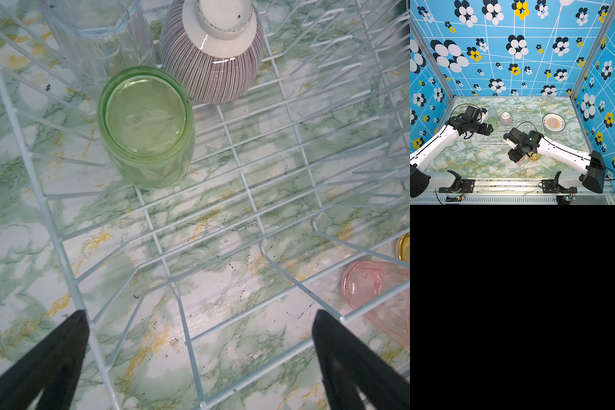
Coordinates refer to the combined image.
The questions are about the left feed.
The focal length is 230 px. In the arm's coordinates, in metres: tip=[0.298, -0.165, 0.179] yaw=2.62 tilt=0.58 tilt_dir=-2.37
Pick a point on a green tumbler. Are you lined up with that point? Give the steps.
Green tumbler: pixel (146, 127)
Going straight down, the gripper lands at: (171, 254)
Error right in the image ≈ -0.023 m
Error up in the image ≈ 0.094 m
Image right, in the arm's axes = (cos(yaw), sin(yaw)) = (cos(2.62), sin(2.62)) = (-0.867, 0.498)
Image up, in the arm's axes = (-sin(yaw), cos(yaw)) = (-0.498, -0.867)
Move = error right × image right + error up × image up = -0.023 × (-0.867, 0.498) + 0.094 × (-0.498, -0.867) = (-0.027, -0.093) m
Target = tip + move = (0.298, -0.165) + (-0.027, -0.093) = (0.271, -0.258) m
Distance to move = √((-0.027)² + (-0.093)²) = 0.097 m
Lined up (within 0.02 m)? 0.097 ≥ 0.02, so no
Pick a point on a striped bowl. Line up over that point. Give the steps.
Striped bowl: pixel (211, 53)
Going straight down, the gripper lands at: (171, 254)
Error right in the image ≈ 0.031 m
Error up in the image ≈ 0.173 m
Image right, in the arm's axes = (cos(yaw), sin(yaw)) = (cos(2.62), sin(2.62)) = (-0.867, 0.498)
Image up, in the arm's axes = (-sin(yaw), cos(yaw)) = (-0.498, -0.867)
Move = error right × image right + error up × image up = 0.031 × (-0.867, 0.498) + 0.173 × (-0.498, -0.867) = (-0.113, -0.135) m
Target = tip + move = (0.298, -0.165) + (-0.113, -0.135) = (0.185, -0.300) m
Distance to move = √((-0.113)² + (-0.135)²) = 0.176 m
Lined up already (within 0.02 m)? 0.176 ≥ 0.02, so no
